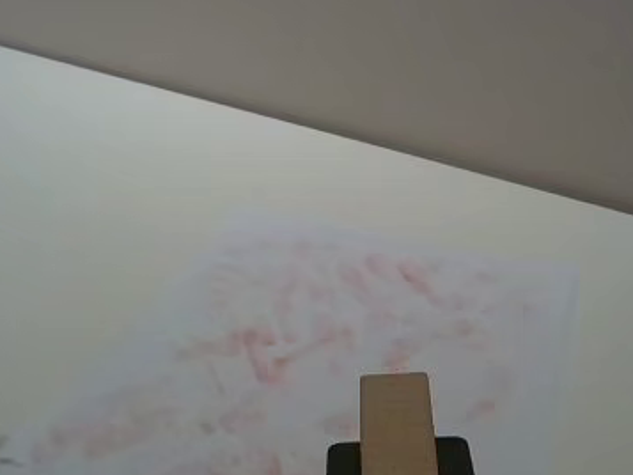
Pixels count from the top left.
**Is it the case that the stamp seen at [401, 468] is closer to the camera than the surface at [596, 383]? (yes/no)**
Yes.

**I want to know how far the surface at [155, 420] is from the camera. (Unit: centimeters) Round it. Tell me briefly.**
In camera coordinates, the surface at [155, 420] has a depth of 29 cm.

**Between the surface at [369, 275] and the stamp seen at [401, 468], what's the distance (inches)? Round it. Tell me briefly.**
The estimated distance from the stamp seen at [401, 468] to the surface at [369, 275] is 9 in.

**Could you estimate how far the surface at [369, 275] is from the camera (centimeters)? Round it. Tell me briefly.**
The surface at [369, 275] has a depth from the camera of 37 cm.

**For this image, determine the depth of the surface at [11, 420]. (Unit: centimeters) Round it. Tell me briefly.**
In this image, the depth of the surface at [11, 420] is roughly 29 cm.

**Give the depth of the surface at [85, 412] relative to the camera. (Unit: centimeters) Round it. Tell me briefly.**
The depth of the surface at [85, 412] is 30 cm.

